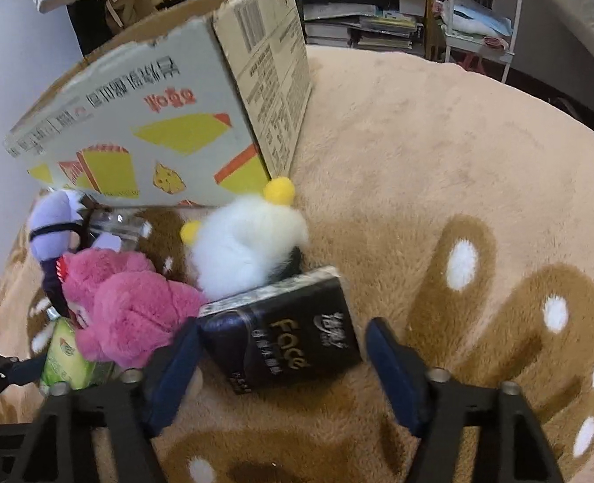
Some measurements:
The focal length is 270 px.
Compared with the spot at pixel (119, 201), is the spot at pixel (190, 84) farther from the camera?
Answer:
no
I'd like to know which is nearer the camera: the spot at pixel (467, 438) or the spot at pixel (510, 173).
Answer:
spot at pixel (467, 438)
Tell me if the spot at pixel (269, 92) is nearer to the camera than 220 mm.
Answer:
yes
How far does the camera sit from the spot at pixel (265, 269) in mm?
Answer:
114
Estimate the distance between the camera and the spot at pixel (147, 349). Measure in mm.
Answer:
100
dist the spot at pixel (269, 92) to the spot at pixel (190, 84) in mm?
Answer:
44
